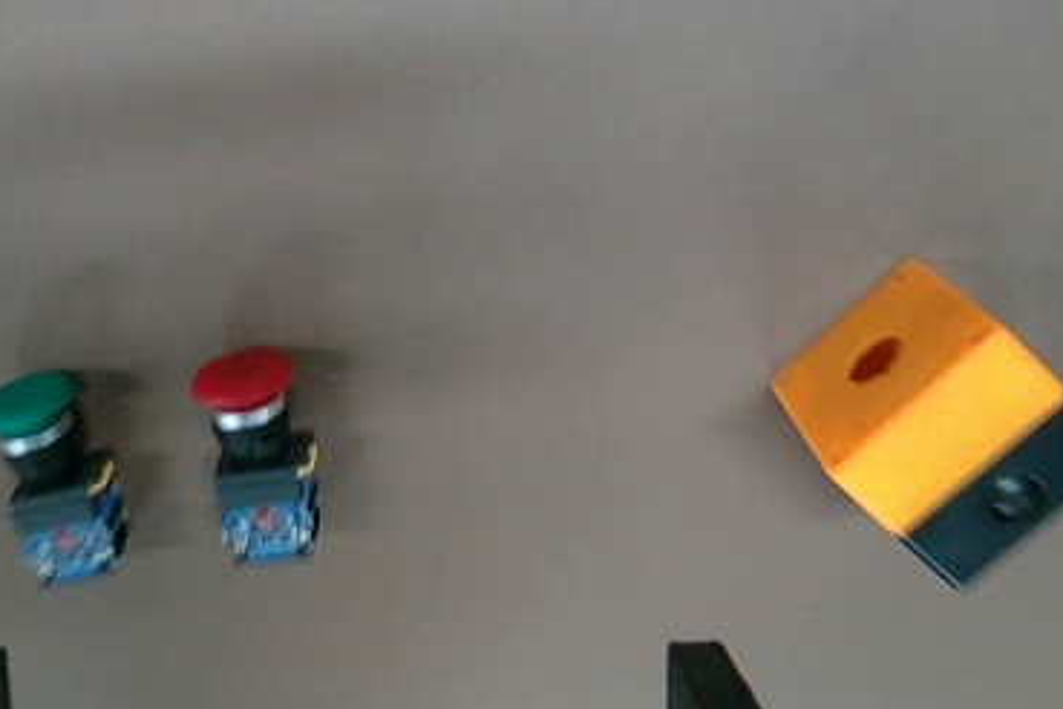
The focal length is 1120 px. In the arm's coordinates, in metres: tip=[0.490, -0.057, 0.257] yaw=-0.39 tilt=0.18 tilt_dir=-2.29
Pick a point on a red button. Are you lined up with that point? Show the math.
Red button: pixel (252, 427)
Spot straight below the gripper: (417, 215)
Offset right in the picture ≈ -0.060 m
Offset up in the picture ≈ -0.073 m
Picture right, in the arm's axes = (cos(yaw), sin(yaw)) = (cos(-0.39), sin(-0.39)) = (0.925, -0.380)
Picture up, in the arm's axes = (-sin(yaw), cos(yaw)) = (0.380, 0.925)
Move = offset right × picture right + offset up × picture up = -0.060 × (0.925, -0.380) + (-0.073) × (0.380, 0.925) = (-0.083, -0.045) m
Goal = tip + move = (0.490, -0.057) + (-0.083, -0.045) = (0.407, -0.102) m
Length of the move = √((-0.083)² + (-0.045)²) = 0.094 m
Lined up (within 0.02 m)? 0.094 ≥ 0.02, so no
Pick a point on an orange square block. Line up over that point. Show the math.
Orange square block: pixel (940, 413)
Spot straight below the gripper: (417, 215)
Offset right in the picture ≈ 0.170 m
Offset up in the picture ≈ -0.046 m
Picture right, in the arm's axes = (cos(yaw), sin(yaw)) = (cos(-0.39), sin(-0.39)) = (0.925, -0.380)
Picture up, in the arm's axes = (-sin(yaw), cos(yaw)) = (0.380, 0.925)
Move = offset right × picture right + offset up × picture up = 0.170 × (0.925, -0.380) + (-0.046) × (0.380, 0.925) = (0.140, -0.107) m
Goal = tip + move = (0.490, -0.057) + (0.140, -0.107) = (0.630, -0.164) m
Length of the move = √(0.140² + (-0.107)²) = 0.176 m
Already lined up (within 0.02 m)? 0.176 ≥ 0.02, so no
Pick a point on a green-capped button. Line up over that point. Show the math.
Green-capped button: pixel (41, 459)
Spot straight below the gripper: (417, 215)
Offset right in the picture ≈ -0.142 m
Offset up in the picture ≈ -0.089 m
Picture right, in the arm's axes = (cos(yaw), sin(yaw)) = (cos(-0.39), sin(-0.39)) = (0.925, -0.380)
Picture up, in the arm's axes = (-sin(yaw), cos(yaw)) = (0.380, 0.925)
Move = offset right × picture right + offset up × picture up = -0.142 × (0.925, -0.380) + (-0.089) × (0.380, 0.925) = (-0.165, -0.028) m
Goal = tip + move = (0.490, -0.057) + (-0.165, -0.028) = (0.325, -0.085) m
Length of the move = √((-0.165)² + (-0.028)²) = 0.167 m
Already lined up (within 0.02 m)? 0.167 ≥ 0.02, so no
